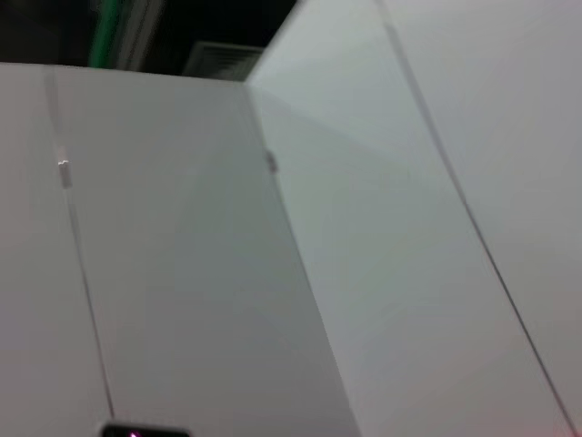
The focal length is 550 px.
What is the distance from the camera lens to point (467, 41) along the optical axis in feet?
2.401

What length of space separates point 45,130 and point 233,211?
13.57 inches

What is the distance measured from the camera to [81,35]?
300.8 cm

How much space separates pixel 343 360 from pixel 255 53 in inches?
106.07

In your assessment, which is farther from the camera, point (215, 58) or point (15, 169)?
point (215, 58)

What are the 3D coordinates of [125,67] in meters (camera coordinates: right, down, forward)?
(-0.900, -0.797, 2.906)

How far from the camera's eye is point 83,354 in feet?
2.640

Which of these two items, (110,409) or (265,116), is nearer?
(110,409)

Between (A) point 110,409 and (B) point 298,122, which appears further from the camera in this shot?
(B) point 298,122

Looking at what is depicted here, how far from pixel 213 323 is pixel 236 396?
0.403 feet

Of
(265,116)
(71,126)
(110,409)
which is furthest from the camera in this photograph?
(265,116)

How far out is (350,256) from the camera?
0.953 meters

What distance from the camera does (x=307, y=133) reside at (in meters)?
1.025

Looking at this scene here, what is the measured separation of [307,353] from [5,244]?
1.702ft

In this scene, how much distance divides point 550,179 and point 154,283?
1.985 ft

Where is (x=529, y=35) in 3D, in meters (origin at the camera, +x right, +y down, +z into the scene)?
(0.277, -0.219, 0.661)

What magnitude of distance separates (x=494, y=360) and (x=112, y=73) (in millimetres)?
812

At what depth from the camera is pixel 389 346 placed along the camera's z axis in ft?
2.933

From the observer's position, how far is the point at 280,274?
1029 millimetres

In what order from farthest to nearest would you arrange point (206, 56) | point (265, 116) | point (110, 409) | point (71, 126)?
point (206, 56)
point (265, 116)
point (71, 126)
point (110, 409)

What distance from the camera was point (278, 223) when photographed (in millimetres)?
1076

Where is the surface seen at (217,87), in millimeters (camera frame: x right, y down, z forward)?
(-164, -274, 1144)

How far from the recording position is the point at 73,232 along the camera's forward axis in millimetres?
872
